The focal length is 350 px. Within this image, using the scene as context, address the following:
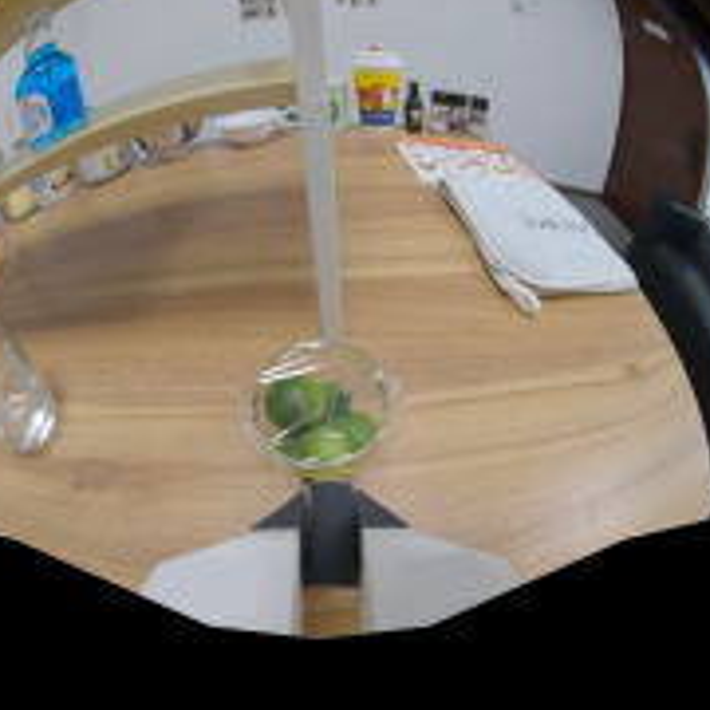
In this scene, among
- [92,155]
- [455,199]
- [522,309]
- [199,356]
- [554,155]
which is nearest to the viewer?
[199,356]

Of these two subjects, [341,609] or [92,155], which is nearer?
[341,609]

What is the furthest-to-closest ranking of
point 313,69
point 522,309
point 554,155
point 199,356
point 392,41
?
point 554,155 → point 392,41 → point 522,309 → point 199,356 → point 313,69

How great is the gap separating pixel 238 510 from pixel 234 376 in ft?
0.279

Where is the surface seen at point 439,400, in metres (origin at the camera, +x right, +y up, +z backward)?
(0.050, -0.027, -0.200)

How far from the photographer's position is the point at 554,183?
1989 mm

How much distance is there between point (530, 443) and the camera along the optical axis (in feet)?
0.593

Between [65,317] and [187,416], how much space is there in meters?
0.188

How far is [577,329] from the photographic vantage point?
23.4cm

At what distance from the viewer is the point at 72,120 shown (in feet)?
0.323

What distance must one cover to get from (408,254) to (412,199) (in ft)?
0.340

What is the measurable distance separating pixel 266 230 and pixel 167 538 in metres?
0.270

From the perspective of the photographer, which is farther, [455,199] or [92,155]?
[92,155]

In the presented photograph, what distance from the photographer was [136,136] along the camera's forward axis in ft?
0.323

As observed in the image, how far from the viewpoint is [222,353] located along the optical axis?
217 mm

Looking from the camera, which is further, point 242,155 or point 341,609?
point 242,155

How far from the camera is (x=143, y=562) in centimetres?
13.2

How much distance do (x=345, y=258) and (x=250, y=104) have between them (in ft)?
0.587

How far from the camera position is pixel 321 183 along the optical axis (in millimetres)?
130

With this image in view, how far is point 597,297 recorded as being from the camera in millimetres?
258

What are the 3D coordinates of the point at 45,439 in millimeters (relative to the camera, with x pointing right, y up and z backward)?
(-210, -66, -159)

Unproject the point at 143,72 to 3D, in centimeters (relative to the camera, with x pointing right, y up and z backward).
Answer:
(-110.5, 152.7, -109.5)

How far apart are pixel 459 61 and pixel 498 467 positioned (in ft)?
6.889
